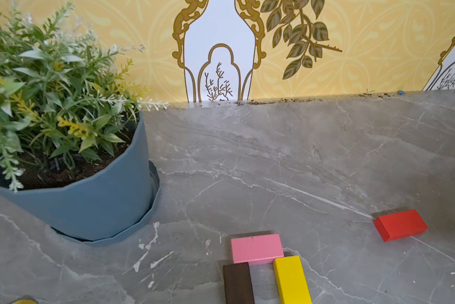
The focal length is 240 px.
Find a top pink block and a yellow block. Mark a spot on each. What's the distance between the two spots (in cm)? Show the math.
Top pink block: at (259, 249), depth: about 28.7 cm
Yellow block: at (295, 298), depth: about 25.9 cm
Difference in the image plane: about 5.6 cm
Depth difference = 28.7 - 25.9 = 2.8 cm
Distance = sqrt(difference in the image plane^2 + depth difference^2) = sqrt(5.6^2 + 2.8^2) = 6.3 cm
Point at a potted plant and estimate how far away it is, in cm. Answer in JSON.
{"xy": [28, 102], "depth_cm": 16.7}
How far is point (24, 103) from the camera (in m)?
0.161
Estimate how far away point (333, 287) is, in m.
0.283
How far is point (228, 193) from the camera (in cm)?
34.7
